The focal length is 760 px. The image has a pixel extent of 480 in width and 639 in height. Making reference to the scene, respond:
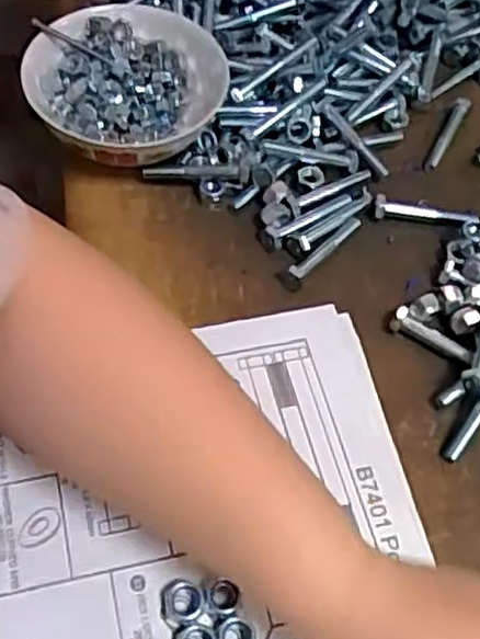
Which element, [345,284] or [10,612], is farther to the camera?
[345,284]

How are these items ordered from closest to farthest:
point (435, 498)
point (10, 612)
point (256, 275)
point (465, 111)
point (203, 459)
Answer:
point (203, 459)
point (10, 612)
point (435, 498)
point (256, 275)
point (465, 111)

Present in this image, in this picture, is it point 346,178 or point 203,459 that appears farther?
point 346,178

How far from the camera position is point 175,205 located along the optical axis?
1.678 ft

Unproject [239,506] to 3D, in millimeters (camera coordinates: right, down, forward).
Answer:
(0, 70, 290)

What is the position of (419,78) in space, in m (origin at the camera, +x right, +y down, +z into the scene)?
(0.135, -0.181, 0.568)

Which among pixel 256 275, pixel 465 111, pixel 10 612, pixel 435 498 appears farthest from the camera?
pixel 465 111

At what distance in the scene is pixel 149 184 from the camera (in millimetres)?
511

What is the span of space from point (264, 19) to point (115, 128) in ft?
0.528

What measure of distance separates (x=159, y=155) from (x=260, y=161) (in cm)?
7.5

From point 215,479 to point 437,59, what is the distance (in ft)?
1.446

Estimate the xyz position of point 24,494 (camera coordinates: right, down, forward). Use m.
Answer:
(-0.107, 0.087, 0.377)

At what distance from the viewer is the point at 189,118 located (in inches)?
20.58

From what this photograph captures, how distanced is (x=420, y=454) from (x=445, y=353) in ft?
0.218

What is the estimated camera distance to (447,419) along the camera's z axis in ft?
1.449

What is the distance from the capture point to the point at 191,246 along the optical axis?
1.587 ft

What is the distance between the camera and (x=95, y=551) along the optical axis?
36.7cm

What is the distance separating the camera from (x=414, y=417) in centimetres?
44.2

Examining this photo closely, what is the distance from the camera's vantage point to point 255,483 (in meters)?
0.292

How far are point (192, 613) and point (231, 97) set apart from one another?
33.7 centimetres

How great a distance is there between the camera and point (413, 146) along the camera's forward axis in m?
0.561

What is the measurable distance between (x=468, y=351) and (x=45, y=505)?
26.0cm

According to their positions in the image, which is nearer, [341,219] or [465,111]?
[341,219]
